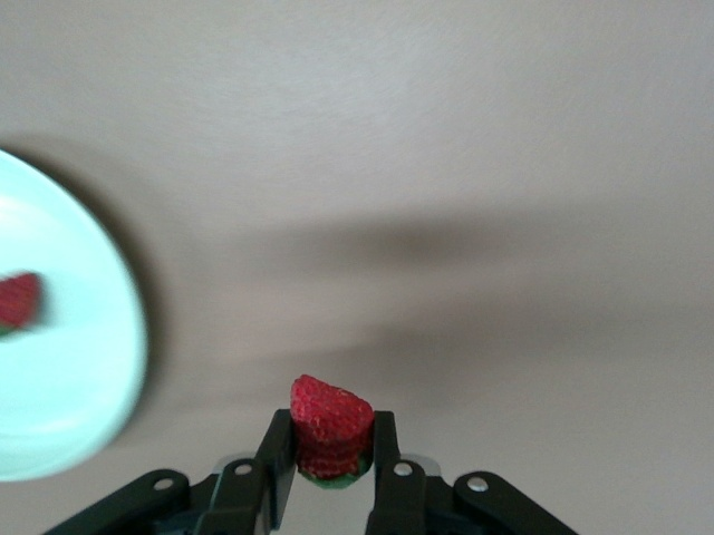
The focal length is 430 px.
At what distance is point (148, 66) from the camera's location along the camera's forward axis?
221mm

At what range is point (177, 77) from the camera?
8.74 inches

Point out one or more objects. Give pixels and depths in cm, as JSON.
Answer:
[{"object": "strawberry", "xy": [329, 428], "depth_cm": 13.7}]

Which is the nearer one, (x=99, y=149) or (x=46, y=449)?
(x=99, y=149)

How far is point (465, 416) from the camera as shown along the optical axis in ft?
0.863

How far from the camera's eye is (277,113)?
0.737 feet

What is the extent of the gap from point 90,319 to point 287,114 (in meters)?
0.162

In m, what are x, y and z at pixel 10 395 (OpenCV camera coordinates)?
(-0.214, 0.075, 0.262)

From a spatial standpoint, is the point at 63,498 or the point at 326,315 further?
the point at 63,498

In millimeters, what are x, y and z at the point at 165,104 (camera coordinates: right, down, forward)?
(-102, -88, 225)

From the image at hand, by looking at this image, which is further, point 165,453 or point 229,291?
point 165,453

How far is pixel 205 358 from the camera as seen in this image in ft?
0.850

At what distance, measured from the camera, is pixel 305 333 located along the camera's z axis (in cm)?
25.4

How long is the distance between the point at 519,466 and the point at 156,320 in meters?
0.240

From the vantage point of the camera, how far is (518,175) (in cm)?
22.8

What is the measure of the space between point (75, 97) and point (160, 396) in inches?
6.92

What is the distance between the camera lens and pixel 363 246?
240 millimetres

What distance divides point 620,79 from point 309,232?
0.177 metres
